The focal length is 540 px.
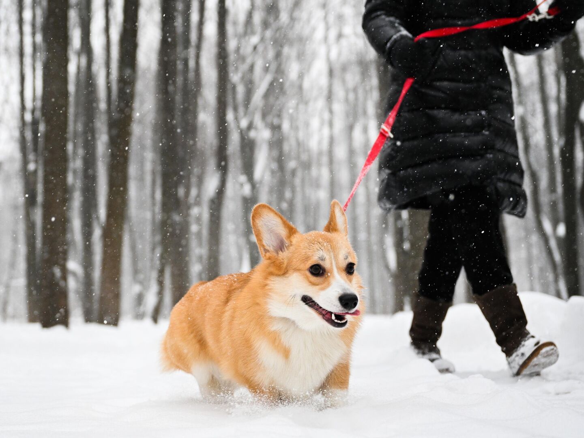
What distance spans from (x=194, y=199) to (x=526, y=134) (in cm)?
1045

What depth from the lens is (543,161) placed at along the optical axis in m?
22.9

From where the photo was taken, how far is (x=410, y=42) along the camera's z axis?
3.27 m

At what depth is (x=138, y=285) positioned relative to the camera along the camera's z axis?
18880mm

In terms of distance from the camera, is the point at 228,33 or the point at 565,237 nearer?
the point at 565,237

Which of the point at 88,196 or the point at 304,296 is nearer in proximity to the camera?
the point at 304,296

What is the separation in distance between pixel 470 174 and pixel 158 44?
15204 millimetres

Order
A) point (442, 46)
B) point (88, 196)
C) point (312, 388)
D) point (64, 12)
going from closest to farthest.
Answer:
point (312, 388), point (442, 46), point (64, 12), point (88, 196)

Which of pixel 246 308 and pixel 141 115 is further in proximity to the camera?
pixel 141 115

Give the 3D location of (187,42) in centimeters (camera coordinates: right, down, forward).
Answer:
(-282, -481, 1494)

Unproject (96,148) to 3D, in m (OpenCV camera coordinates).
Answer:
(-5.87, -2.12, 16.67)

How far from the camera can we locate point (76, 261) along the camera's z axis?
19650 millimetres

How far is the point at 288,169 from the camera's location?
2274 centimetres

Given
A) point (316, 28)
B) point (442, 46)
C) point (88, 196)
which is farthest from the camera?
point (316, 28)

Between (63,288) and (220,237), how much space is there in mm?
6200

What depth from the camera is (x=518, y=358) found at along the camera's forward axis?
3.16 metres

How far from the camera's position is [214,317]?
296cm

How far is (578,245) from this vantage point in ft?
30.9

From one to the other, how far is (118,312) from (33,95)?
30.5 ft

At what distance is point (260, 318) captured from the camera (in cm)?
266

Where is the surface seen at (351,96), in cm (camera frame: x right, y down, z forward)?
(266, -550, 2423)

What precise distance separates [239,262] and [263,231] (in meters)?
21.7

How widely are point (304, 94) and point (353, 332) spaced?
20.2 m
